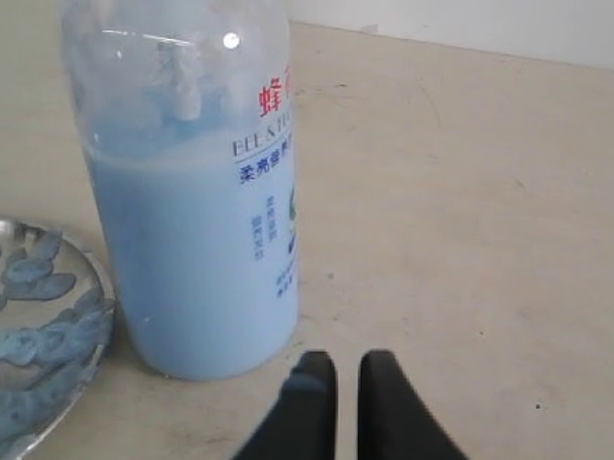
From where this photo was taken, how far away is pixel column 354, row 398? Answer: Around 107 millimeters
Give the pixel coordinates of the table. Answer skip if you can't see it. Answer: column 581, row 217
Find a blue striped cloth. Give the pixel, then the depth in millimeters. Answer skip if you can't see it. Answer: skip
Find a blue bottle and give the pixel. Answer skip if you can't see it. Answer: column 191, row 217
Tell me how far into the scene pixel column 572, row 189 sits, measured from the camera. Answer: Around 434 millimeters
